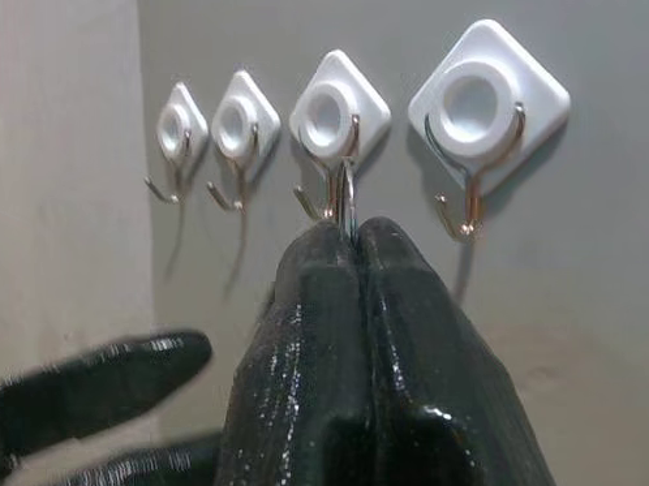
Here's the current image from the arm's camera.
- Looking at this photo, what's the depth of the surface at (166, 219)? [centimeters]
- 30.8cm
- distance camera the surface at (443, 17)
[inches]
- 6.1in
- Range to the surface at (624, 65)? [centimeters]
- 12.4cm
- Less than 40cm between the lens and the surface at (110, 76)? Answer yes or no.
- Yes
